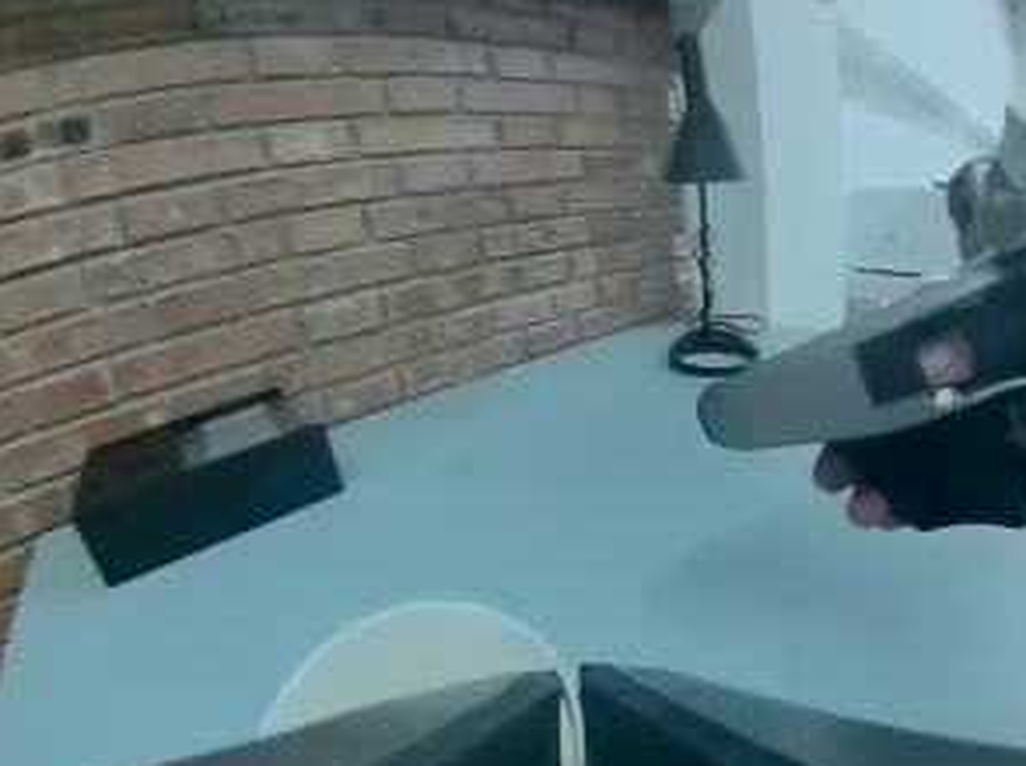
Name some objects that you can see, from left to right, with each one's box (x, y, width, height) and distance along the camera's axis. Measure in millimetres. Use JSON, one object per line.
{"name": "black box", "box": [74, 392, 269, 196], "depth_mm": 413}
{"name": "black desk lamp", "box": [662, 35, 98, 343], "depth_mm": 694}

